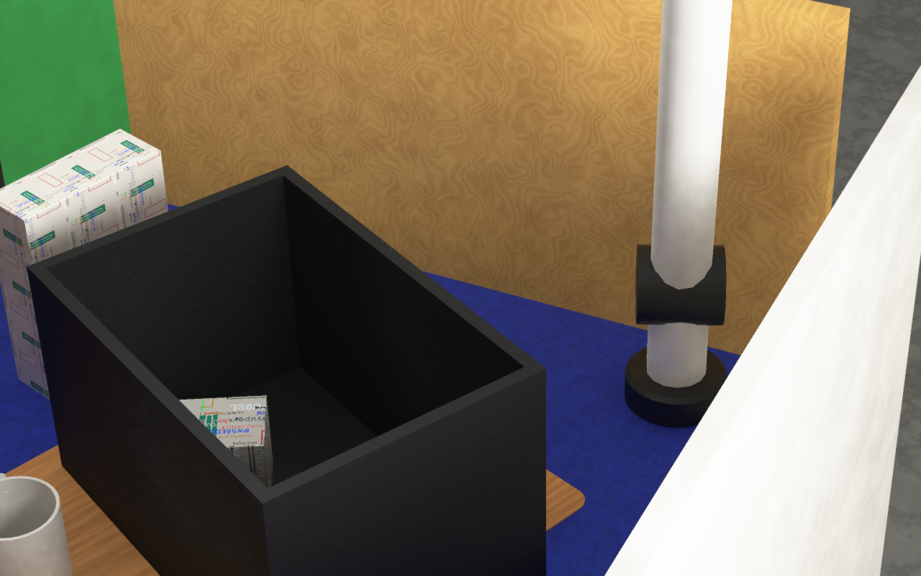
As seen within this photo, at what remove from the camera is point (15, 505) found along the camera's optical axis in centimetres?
175.2

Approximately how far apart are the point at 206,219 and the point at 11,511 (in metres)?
0.304

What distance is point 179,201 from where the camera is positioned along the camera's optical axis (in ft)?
7.796

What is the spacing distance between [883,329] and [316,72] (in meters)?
0.701

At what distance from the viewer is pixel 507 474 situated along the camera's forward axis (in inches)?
65.21

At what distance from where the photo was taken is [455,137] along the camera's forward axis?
214.3 cm

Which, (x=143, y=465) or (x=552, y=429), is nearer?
(x=143, y=465)

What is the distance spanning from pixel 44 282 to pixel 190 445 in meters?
0.243

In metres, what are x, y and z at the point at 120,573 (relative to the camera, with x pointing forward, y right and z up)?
(1.765, -0.289, -0.243)

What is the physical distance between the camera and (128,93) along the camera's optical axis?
7.614 feet

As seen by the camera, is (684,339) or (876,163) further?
(684,339)

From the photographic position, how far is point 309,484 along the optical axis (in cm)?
152.2

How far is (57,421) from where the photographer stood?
1.845 metres

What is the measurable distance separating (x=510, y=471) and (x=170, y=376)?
1.287 ft

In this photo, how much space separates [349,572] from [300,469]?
0.924ft

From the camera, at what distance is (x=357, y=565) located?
1597mm

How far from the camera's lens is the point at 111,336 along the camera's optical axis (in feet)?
5.483

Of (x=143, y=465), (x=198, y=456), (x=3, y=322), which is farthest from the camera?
(x=3, y=322)

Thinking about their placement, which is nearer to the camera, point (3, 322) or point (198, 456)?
point (198, 456)

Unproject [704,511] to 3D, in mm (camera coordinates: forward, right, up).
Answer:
(1364, 160, -147)

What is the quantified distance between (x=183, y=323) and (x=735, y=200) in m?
0.554

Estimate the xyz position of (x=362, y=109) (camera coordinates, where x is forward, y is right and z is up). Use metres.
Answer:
(2.179, -0.103, 0.188)

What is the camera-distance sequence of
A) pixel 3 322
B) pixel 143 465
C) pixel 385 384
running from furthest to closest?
pixel 3 322, pixel 385 384, pixel 143 465
